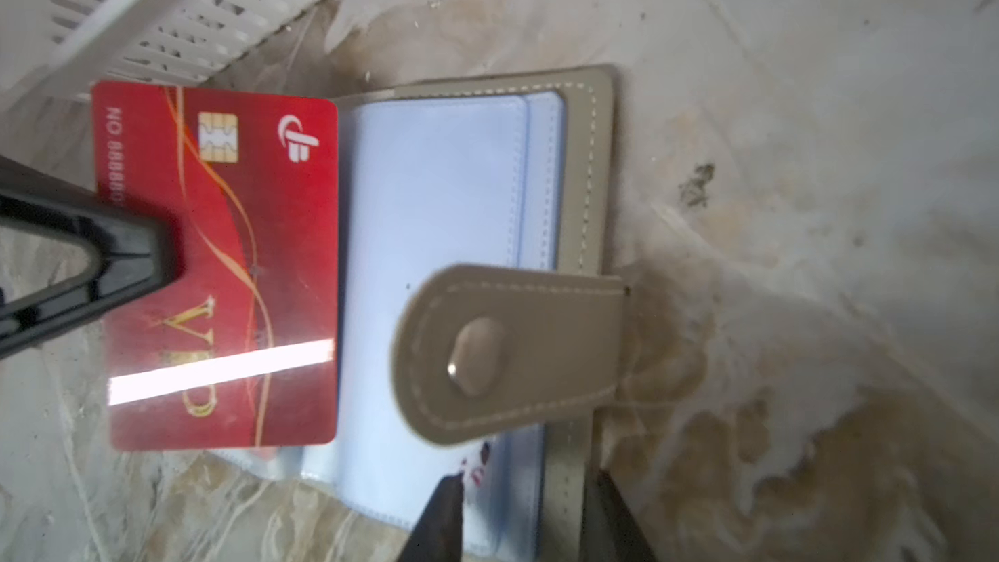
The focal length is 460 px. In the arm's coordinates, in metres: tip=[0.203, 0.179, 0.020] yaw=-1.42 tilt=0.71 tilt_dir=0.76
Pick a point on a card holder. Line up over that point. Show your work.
Card holder: pixel (441, 187)
Where the gripper would land: (532, 496)
Offset right in the picture ≈ -0.022 m
Offset up in the picture ≈ 0.064 m
Picture right, in the arm's axes = (cos(yaw), sin(yaw)) = (cos(-1.42), sin(-1.42)) = (0.150, -0.989)
Picture up, in the arm's axes = (-sin(yaw), cos(yaw)) = (0.989, 0.150)
Move = offset right × picture right + offset up × picture up = -0.022 × (0.150, -0.989) + 0.064 × (0.989, 0.150) = (0.060, 0.031) m
Goal = tip + move = (0.203, 0.179) + (0.060, 0.031) = (0.263, 0.210) m
Length of the move = √(0.060² + 0.031²) = 0.068 m
Lined up before moving (within 0.02 m)? 0.068 ≥ 0.02, so no
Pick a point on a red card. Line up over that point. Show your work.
Red card: pixel (249, 230)
Where the gripper would land: (532, 496)
Offset right in the picture ≈ -0.069 m
Offset up in the picture ≈ 0.054 m
Picture right, in the arm's axes = (cos(yaw), sin(yaw)) = (cos(-1.42), sin(-1.42)) = (0.150, -0.989)
Picture up, in the arm's axes = (-sin(yaw), cos(yaw)) = (0.989, 0.150)
Move = offset right × picture right + offset up × picture up = -0.069 × (0.150, -0.989) + 0.054 × (0.989, 0.150) = (0.043, 0.076) m
Goal = tip + move = (0.203, 0.179) + (0.043, 0.076) = (0.246, 0.255) m
Length of the move = √(0.043² + 0.076²) = 0.087 m
Lined up before moving (within 0.02 m)? 0.087 ≥ 0.02, so no
